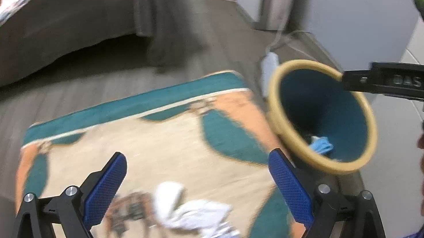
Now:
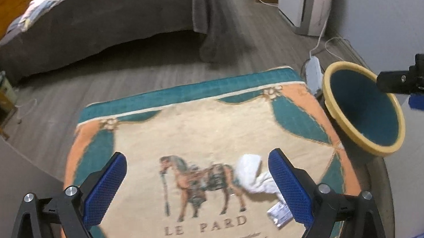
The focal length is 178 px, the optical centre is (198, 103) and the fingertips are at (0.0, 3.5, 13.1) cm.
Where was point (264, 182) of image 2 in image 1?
[183, 216]
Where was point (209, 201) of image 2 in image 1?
[131, 231]
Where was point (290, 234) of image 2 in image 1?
out of view
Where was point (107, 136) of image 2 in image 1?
[43, 160]
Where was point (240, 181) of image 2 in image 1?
[157, 213]
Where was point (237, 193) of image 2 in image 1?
[158, 225]
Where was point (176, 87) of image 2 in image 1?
[102, 104]
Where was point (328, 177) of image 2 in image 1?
[268, 208]
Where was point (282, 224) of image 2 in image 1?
out of view
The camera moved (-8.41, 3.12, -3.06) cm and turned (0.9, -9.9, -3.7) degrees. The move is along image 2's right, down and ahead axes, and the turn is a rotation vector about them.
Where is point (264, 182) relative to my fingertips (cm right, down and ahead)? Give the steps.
Same point in image 1: (183, 216)
Lens distortion: too large to triangulate
Depth ≈ 21.2 cm
Right of the camera ≈ 8.9 cm
Down from the camera ≈ 10.8 cm
From the fingertips = (right, down, depth) - fingertips = (8.9, 10.8, 21.2) - (0.0, 3.5, 13.1) = (8.9, 7.3, 8.1) cm
Would closing now pinch that exact spot? no
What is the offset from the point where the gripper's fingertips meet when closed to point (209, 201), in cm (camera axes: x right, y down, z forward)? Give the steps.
Same point in image 1: (131, 231)
Lens distortion: too large to triangulate
Depth ≈ 22.0 cm
Right of the camera ≈ 1.6 cm
Down from the camera ≈ 13.7 cm
From the fingertips = (right, down, depth) - fingertips = (1.6, 13.7, 22.0) - (0.0, 3.5, 13.1) = (1.6, 10.2, 8.9) cm
Would closing now pinch that exact spot? no
